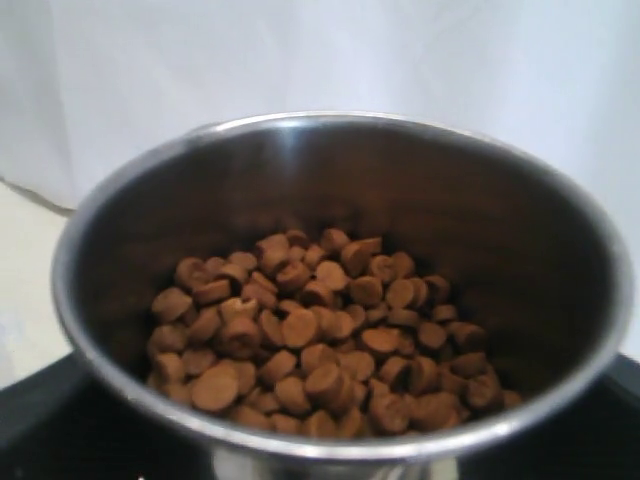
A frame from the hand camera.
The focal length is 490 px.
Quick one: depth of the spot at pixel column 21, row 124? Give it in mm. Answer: Around 484mm
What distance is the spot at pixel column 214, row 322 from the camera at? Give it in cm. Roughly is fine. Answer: Around 10cm
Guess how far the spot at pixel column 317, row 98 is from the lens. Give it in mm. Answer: Around 381mm
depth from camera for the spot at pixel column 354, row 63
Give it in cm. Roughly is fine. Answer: Around 36cm
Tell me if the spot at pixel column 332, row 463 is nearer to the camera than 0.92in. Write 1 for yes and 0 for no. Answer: 0
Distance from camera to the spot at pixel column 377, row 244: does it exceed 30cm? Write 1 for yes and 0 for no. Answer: 0
